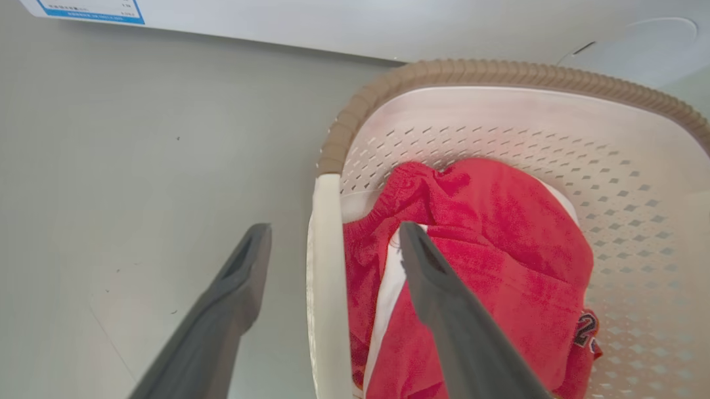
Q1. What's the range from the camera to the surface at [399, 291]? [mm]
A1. 220 mm.

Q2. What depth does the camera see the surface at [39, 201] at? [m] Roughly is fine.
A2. 0.24 m.

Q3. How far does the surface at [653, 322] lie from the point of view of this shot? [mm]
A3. 246 mm.

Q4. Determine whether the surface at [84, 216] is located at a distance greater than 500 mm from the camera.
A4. No.

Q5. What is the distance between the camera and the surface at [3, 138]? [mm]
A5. 238 mm.

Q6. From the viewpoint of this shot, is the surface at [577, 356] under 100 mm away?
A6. No.

